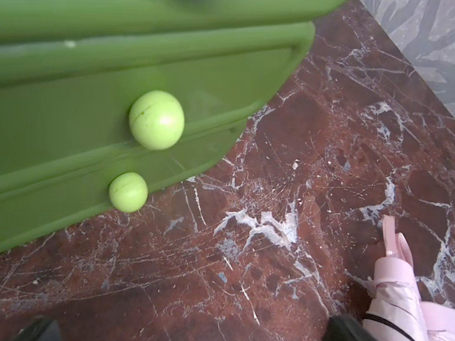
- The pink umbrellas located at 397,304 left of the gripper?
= Nope
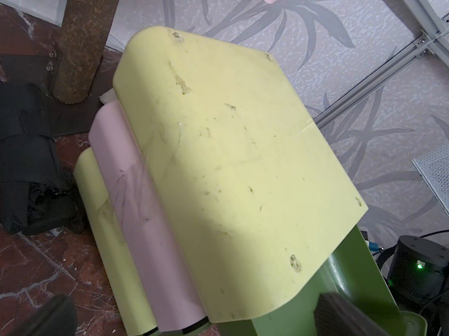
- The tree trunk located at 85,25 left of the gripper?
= Yep
